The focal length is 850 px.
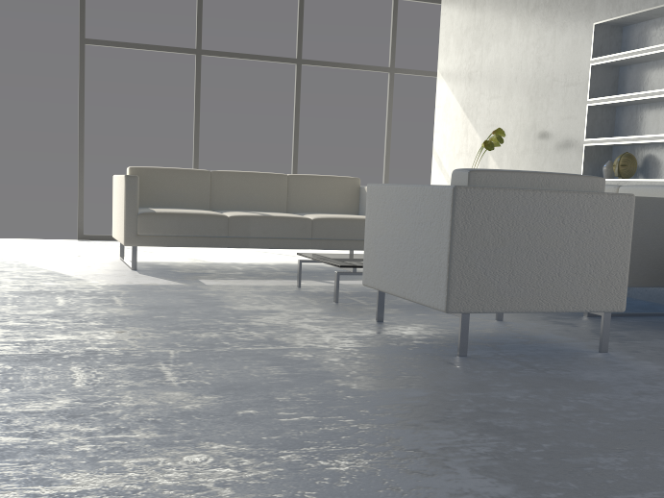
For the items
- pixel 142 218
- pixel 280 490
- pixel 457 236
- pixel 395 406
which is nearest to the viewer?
pixel 280 490

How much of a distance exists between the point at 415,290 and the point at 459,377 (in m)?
0.58

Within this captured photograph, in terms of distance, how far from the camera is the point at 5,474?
1594 millimetres

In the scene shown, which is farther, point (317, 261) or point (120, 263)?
point (120, 263)

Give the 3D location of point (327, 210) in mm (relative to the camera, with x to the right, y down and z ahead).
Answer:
(-36, -286, 6345)

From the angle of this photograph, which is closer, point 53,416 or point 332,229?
point 53,416

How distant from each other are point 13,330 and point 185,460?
1630 mm

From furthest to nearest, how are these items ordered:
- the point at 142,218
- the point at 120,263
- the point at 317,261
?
the point at 120,263 → the point at 142,218 → the point at 317,261

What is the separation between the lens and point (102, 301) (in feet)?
12.9

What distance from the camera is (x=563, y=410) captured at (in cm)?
228

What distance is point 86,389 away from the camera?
7.45 feet

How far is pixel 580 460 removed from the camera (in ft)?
6.05

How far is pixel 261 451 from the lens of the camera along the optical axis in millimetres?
1807

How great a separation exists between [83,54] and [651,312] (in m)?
5.39

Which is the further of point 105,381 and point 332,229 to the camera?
point 332,229

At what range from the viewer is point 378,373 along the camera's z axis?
2642mm

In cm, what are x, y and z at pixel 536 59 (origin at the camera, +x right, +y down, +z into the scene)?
(144, -133, 609)

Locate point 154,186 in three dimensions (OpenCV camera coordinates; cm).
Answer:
(-123, -43, 591)

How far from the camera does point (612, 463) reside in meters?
1.83

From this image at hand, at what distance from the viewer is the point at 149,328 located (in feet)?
10.7

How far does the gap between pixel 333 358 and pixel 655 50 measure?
3.16 meters

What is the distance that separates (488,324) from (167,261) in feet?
9.76

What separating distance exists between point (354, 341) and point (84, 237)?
5065mm
